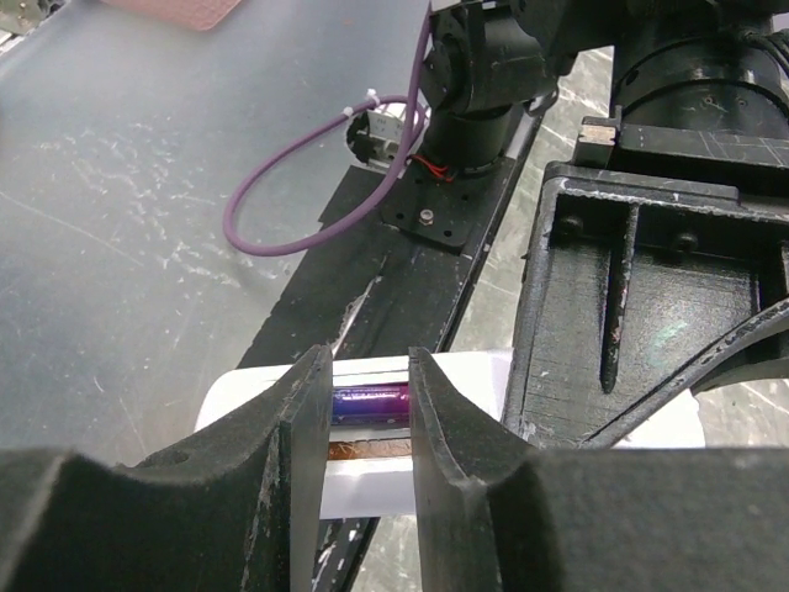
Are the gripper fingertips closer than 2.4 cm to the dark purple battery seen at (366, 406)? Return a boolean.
True
